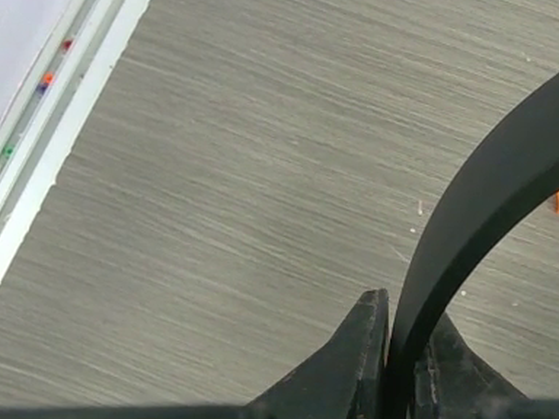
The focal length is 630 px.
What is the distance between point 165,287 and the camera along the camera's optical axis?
44.2 centimetres

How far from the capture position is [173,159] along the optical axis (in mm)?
467

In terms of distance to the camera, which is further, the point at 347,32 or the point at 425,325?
the point at 347,32

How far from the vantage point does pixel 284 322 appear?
1.398 ft

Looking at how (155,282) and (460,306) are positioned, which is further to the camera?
(155,282)

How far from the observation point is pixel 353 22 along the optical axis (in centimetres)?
48.0

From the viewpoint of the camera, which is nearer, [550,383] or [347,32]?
[550,383]

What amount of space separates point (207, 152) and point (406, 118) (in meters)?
0.144

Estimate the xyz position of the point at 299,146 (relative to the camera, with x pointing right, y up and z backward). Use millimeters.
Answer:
(16, 45, -459)

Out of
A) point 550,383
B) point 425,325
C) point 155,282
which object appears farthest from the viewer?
point 155,282

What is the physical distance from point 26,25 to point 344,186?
279 mm

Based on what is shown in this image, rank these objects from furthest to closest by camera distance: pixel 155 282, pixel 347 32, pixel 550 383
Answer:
pixel 347 32
pixel 155 282
pixel 550 383

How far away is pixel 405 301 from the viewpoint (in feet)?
0.354

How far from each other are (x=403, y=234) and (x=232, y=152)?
0.135 metres

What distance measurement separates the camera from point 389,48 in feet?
1.545

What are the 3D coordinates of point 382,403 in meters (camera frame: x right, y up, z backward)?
(0.018, -0.035, -0.111)

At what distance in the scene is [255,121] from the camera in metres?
0.467

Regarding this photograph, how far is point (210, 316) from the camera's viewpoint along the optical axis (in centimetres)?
43.3

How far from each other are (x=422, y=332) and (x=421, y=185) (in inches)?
13.70

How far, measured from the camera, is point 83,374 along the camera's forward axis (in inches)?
17.07

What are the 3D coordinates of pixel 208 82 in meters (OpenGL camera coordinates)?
(-0.048, 0.092, -0.480)

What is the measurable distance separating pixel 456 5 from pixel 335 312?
0.252 meters

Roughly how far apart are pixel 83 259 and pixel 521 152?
400mm
